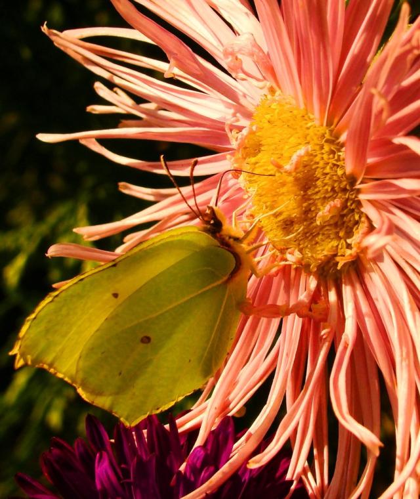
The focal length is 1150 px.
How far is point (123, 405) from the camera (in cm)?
13.5
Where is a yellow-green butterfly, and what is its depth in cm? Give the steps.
Location: (145, 320)
Edges: (15, 366), (249, 257)
Size in pixels = √((249 − 15)² + (366 − 257)²) = 258 px
Physical size ≈ 3.1 cm
Distance = focal length × physical size ÷ size in pixels = 1150 × 3.1 ÷ 258 = 13.8 cm
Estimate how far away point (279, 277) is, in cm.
14.1
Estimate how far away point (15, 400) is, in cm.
18.5
